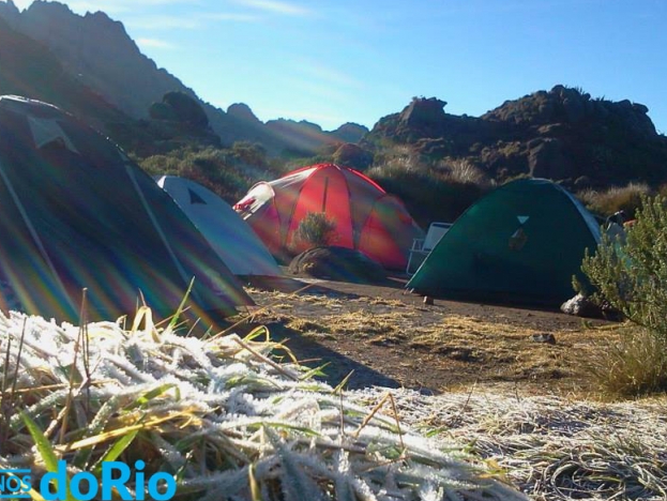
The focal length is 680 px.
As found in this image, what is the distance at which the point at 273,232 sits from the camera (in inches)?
547

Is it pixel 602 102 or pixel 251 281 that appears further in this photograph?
pixel 602 102

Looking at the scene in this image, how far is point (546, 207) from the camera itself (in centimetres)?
954

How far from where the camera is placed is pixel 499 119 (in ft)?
141

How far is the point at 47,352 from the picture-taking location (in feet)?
4.13

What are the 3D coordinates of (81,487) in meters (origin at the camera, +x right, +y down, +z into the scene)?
(-0.35, 0.33, 0.94)

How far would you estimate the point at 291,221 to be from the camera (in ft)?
45.6

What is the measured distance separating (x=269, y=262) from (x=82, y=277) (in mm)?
5152

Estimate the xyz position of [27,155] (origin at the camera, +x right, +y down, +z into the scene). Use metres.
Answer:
(-2.41, -0.75, 5.31)

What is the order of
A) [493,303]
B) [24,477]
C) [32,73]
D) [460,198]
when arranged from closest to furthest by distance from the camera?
[24,477], [493,303], [460,198], [32,73]

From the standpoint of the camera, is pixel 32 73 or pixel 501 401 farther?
pixel 32 73

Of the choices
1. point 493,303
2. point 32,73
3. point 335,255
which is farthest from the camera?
point 32,73

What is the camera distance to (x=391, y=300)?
8495mm

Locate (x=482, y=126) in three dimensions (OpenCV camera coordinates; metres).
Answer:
(9.07, -7.54, 41.76)

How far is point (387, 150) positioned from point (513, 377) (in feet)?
107

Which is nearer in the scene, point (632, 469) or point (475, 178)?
point (632, 469)

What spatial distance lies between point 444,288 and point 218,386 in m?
8.45

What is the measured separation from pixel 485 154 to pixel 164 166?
771 inches

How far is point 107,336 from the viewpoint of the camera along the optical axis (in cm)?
147

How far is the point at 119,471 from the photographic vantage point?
100 cm

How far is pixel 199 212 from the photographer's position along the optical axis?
10.2m

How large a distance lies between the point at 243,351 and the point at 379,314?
5.64m

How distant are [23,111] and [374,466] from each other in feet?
17.4
